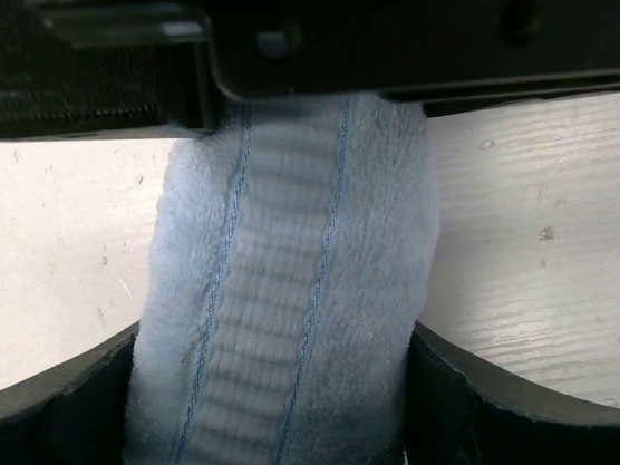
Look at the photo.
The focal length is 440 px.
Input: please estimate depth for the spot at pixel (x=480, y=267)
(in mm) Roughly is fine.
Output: roughly 147 mm
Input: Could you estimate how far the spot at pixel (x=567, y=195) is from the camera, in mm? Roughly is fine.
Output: roughly 144 mm
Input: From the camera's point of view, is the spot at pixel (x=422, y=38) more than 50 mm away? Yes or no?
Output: no
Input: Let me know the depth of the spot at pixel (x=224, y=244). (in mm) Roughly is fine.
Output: roughly 91 mm
